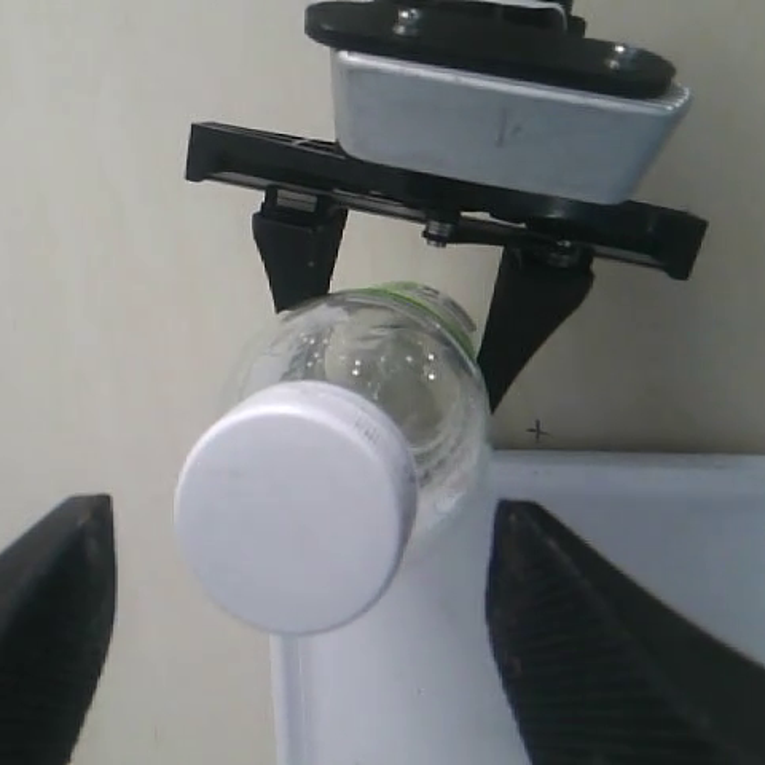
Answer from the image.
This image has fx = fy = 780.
<question>Grasp planning: width of the bottle cap?</question>
<answer>0.038 metres</answer>
<question>What depth does the camera see the bottle cap at?</question>
<answer>0.123 metres</answer>
